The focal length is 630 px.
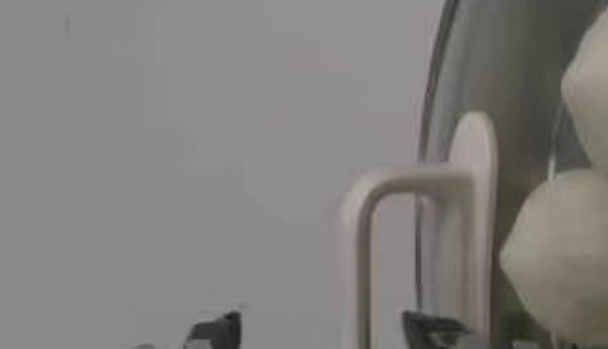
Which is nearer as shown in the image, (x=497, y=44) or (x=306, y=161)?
(x=497, y=44)

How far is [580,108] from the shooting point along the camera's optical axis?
223 mm

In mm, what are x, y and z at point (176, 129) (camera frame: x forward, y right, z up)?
(500, -103, 36)

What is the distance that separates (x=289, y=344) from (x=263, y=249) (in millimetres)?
83

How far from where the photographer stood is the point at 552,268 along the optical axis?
0.261 m

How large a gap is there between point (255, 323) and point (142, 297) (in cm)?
9.6

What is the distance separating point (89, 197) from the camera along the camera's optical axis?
50.0cm

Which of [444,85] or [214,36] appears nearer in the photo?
[444,85]

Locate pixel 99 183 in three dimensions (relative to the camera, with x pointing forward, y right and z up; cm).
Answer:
(49.9, -16.6, -0.8)

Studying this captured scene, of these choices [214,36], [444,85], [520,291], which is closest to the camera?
[520,291]

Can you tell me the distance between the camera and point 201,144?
19.78 inches

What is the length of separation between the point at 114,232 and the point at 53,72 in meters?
0.137

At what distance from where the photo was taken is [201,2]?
0.493 m

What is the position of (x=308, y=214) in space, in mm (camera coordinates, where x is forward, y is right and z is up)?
(512, 4, -33)

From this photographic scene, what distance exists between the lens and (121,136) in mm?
498

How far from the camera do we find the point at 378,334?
52.4cm

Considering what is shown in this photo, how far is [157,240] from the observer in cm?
50.4

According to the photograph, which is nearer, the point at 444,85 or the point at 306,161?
the point at 444,85

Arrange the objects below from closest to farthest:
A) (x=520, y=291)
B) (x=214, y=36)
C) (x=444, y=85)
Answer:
(x=520, y=291) < (x=444, y=85) < (x=214, y=36)

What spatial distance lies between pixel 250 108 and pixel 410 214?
0.159 meters

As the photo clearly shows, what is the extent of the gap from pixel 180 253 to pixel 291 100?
0.505 ft

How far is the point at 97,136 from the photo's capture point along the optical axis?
49.7 cm

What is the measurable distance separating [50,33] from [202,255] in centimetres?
21.6
